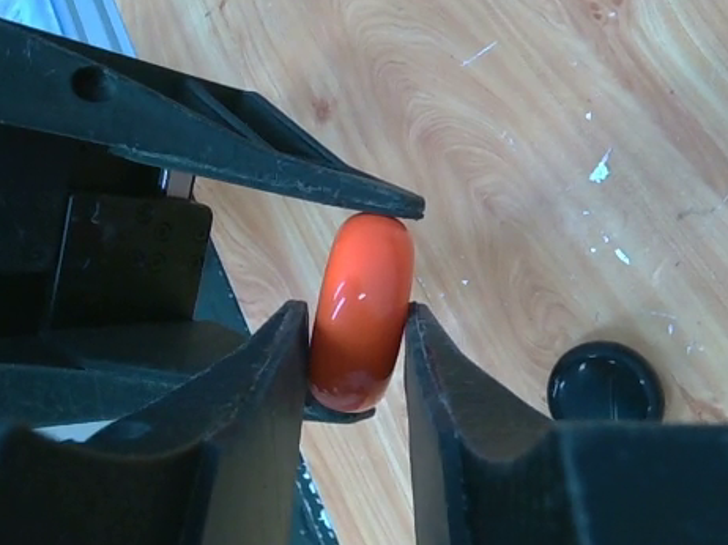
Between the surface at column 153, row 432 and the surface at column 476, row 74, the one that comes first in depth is the surface at column 153, row 432.
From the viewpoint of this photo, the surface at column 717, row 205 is 259 millimetres away.
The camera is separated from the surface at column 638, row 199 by 276 millimetres.
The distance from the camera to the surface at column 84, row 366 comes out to 149 millimetres.
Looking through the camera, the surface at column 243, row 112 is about 188 millimetres away.
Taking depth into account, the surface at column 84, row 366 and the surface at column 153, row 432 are 87 millimetres apart.
